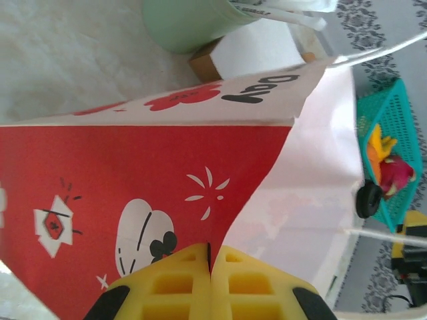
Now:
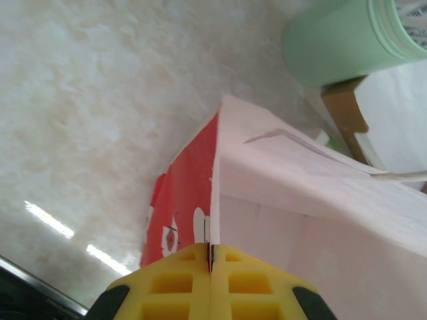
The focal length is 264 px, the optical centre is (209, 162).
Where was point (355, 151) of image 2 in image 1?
hidden
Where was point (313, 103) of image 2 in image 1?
[181, 69]
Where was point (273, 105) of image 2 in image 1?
[143, 73]
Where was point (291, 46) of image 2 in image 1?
[150, 14]
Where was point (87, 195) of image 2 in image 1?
out of view
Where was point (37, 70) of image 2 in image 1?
out of view
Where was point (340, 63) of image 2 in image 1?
[191, 28]
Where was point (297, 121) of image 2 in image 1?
[169, 86]
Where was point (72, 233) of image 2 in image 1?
out of view
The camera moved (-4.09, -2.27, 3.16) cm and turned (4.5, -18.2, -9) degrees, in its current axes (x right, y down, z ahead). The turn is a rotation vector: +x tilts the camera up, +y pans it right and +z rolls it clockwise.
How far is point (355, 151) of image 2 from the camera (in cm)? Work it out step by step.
Same point in image 1: hidden, so can't triangulate
Depth ≈ 38.9 cm
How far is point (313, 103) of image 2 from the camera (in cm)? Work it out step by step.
Same point in image 1: (181, 69)
Lens distortion: small
With the camera's turn undone = (181, 69) rotated by (-4.5, 18.2, 9) degrees = (279, 93)
Parallax in x = 279 - 313 = -34 px
Pixels from centre = 279 - 209 = 70 px
Depth = (focal length · move right - pixels from centre · move ahead) / parallax = (264 · (-4.09) - 70 · 3.16) / (-34) = (-1079.76 - 221.2) / (-34) = -1300.96 / (-34) = 38.3 cm
